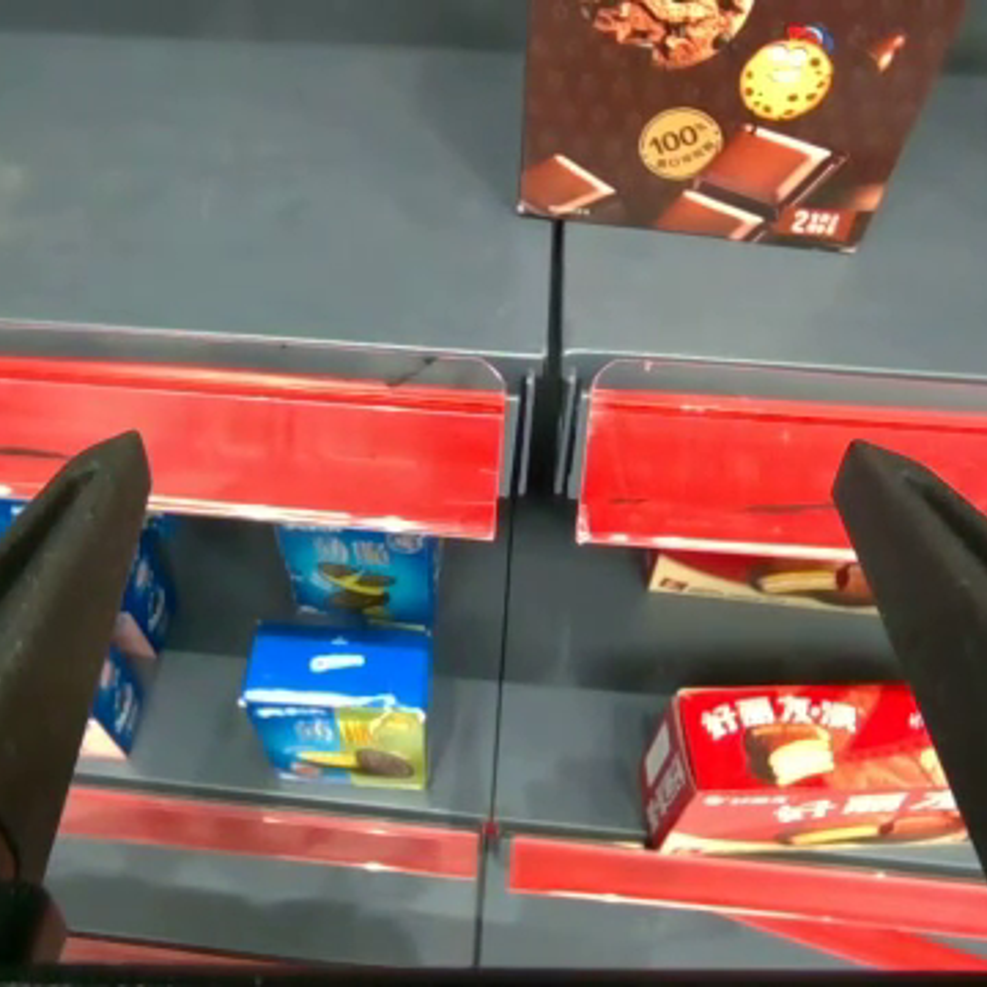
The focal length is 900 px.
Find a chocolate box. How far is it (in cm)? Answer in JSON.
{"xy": [722, 111], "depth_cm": 21.3}
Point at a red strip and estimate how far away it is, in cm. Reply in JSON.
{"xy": [368, 453], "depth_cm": 23.1}
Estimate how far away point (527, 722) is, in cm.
58.3
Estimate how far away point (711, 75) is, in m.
0.21
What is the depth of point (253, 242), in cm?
24.8
